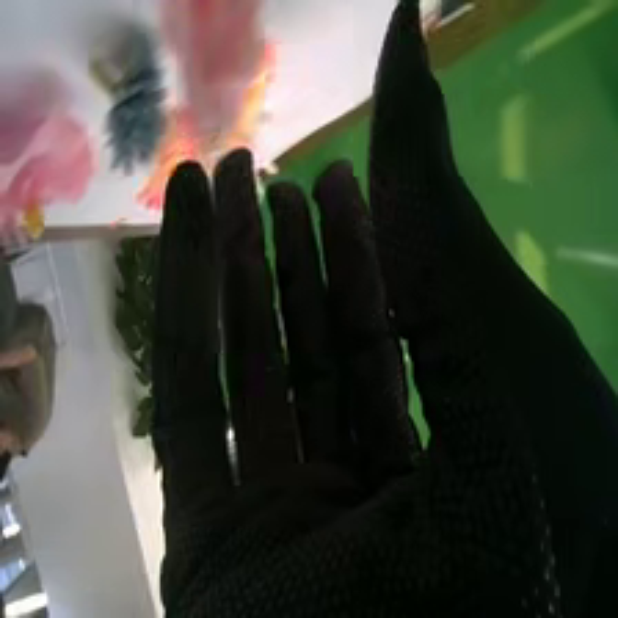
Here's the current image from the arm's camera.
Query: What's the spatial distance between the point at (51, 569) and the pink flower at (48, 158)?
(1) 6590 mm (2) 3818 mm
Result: 2
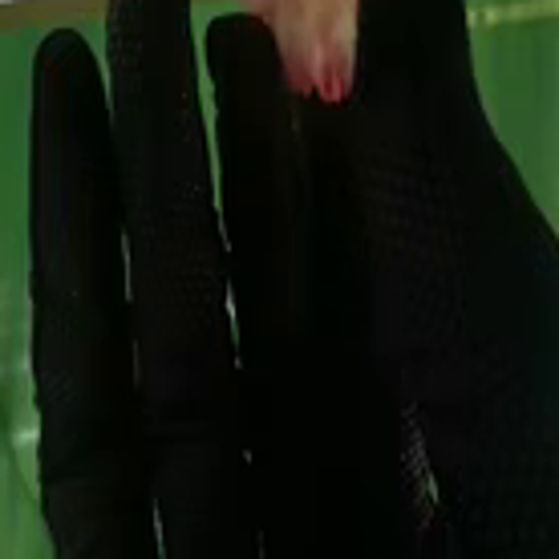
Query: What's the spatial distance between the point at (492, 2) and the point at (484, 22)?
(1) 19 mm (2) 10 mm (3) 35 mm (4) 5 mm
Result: 3
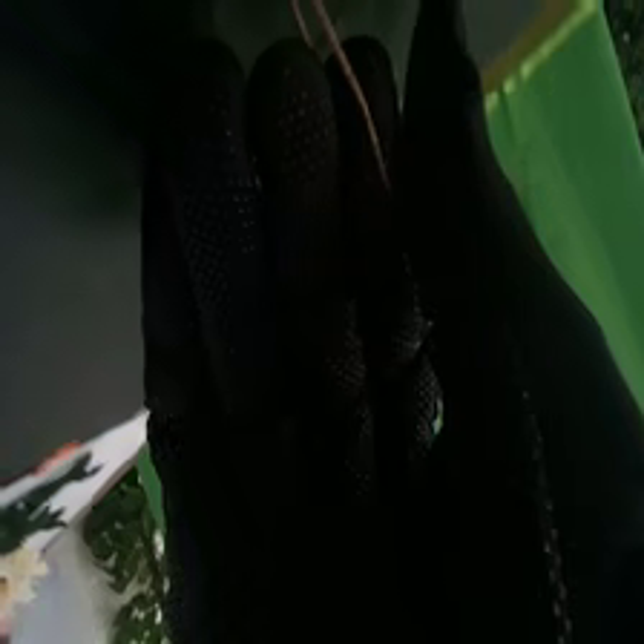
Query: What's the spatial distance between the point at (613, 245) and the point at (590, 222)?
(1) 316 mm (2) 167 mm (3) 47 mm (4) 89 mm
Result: 4
